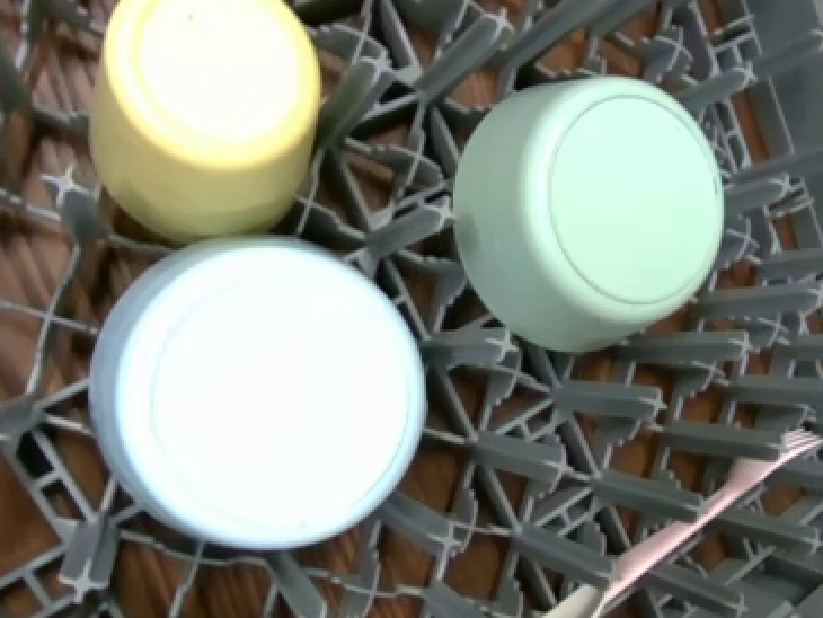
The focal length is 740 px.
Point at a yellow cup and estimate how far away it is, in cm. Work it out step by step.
Pixel: (204, 113)
Edges: (91, 119), (316, 119)
Apparent span = 316 - 91 = 225 px
Physical span ≈ 6.7 cm
Depth = focal length * physical span / apparent span = 740 * 6.7 / 225 = 22.0 cm
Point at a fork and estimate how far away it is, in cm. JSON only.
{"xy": [582, 610], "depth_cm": 35.9}
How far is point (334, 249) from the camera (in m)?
0.322
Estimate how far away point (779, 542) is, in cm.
37.3
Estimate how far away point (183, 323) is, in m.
0.222
